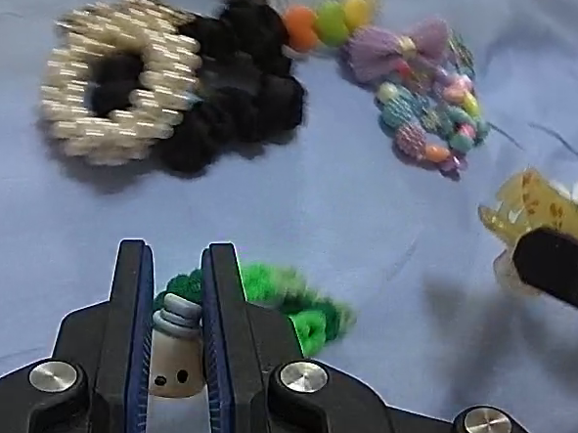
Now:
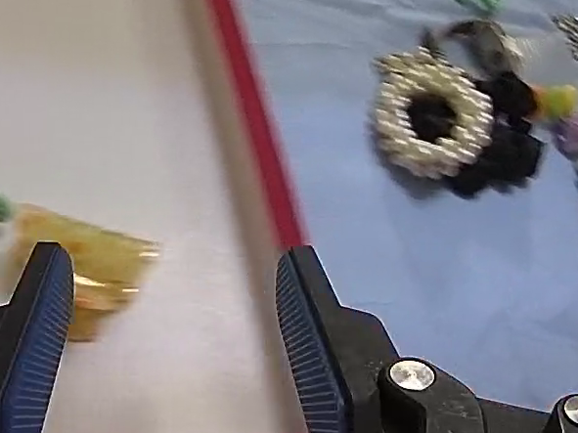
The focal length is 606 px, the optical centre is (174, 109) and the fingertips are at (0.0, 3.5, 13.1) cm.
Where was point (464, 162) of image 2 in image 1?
[151, 137]
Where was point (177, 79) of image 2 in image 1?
out of view
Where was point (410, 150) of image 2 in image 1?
[77, 134]
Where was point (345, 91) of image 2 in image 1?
[11, 69]
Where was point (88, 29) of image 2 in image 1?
out of view
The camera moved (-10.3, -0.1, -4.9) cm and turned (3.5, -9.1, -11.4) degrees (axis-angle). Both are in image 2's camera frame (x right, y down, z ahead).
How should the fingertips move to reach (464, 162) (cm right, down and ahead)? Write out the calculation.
In image 1: (151, 137)
Lens distortion: too large to triangulate
Estimated depth ≈ 23.9 cm
Right of the camera ≈ 12.5 cm
Down from the camera ≈ 2.3 cm
Offset = (right, down, depth) - fingertips = (12.5, 2.3, 23.9) - (0.0, 3.5, 13.1) = (12.5, -1.2, 10.8) cm
Between the fingers? no
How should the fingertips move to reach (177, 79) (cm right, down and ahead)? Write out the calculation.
In image 1: out of view, so can't triangulate
Estimated depth ≈ 25.0 cm
Right of the camera = (x - centre x) × depth / focal length = (177 - 174) × 25.0 / 606 = 0.1 cm
Down from the camera = (y - centre y) × depth / focal length = (79 - 109) × 25.0 / 606 = -1.2 cm
Offset = (right, down, depth) - fingertips = (0.1, -1.2, 25.0) - (0.0, 3.5, 13.1) = (0.1, -4.7, 11.9) cm
Between the fingers? no
